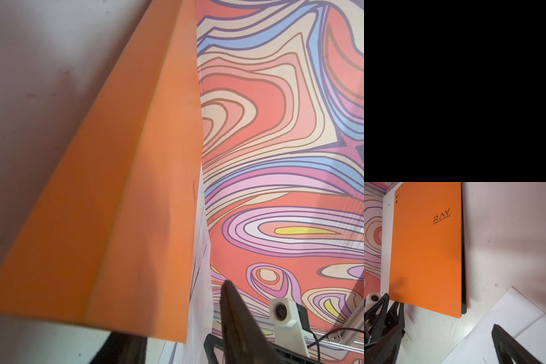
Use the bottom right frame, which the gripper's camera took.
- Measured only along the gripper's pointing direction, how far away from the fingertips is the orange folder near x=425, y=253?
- 144 mm from the fingertips.
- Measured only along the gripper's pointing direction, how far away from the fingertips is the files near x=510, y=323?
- 21 mm from the fingertips.
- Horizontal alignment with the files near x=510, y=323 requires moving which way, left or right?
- I'd say right.
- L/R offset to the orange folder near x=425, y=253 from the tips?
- 40 mm left.
